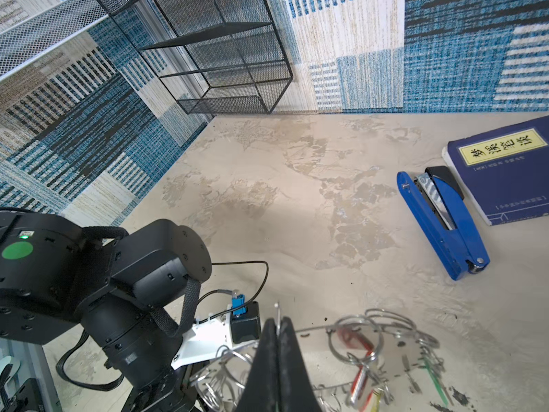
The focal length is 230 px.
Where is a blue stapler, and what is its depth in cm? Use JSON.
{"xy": [432, 195], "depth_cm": 31.5}
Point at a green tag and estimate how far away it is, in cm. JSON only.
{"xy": [18, 249], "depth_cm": 16.7}
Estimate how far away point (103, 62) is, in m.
0.599
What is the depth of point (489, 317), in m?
0.241
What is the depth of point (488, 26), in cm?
33.7
